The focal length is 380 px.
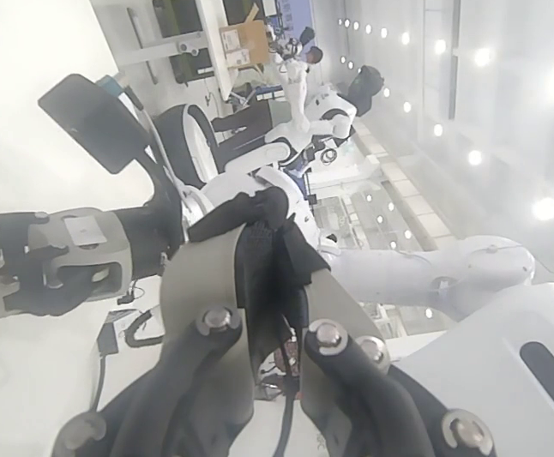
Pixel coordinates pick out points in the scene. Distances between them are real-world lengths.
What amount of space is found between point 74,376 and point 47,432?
63 millimetres

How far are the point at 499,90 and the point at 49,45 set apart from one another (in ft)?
16.188

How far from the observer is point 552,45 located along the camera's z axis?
361.9 centimetres

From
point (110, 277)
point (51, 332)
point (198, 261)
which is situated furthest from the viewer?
point (51, 332)

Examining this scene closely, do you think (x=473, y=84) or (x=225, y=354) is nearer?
(x=225, y=354)

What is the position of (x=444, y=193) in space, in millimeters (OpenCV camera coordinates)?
(2321, -472, 5241)

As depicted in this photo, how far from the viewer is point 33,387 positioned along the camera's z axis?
37.1cm

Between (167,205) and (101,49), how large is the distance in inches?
20.59

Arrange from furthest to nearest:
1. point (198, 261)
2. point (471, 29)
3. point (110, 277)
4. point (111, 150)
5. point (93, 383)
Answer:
1. point (471, 29)
2. point (93, 383)
3. point (110, 277)
4. point (111, 150)
5. point (198, 261)

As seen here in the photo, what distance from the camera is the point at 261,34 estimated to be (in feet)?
7.224

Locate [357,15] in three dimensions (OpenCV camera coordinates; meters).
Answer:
(1.284, -3.372, 6.141)

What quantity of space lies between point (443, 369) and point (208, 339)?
393 millimetres

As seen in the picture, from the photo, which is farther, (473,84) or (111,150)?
(473,84)

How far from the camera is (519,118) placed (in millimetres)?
4143

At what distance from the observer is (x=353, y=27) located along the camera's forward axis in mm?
6179

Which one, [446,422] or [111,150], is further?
[111,150]

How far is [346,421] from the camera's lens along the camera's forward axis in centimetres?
7.9

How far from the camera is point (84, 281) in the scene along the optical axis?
24.5 cm

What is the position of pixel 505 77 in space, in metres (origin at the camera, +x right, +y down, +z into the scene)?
(2.536, -1.659, 4.236)

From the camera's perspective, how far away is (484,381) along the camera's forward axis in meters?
0.367

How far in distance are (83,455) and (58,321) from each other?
413 mm

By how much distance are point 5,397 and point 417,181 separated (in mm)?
5750

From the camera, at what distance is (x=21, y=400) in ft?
1.157
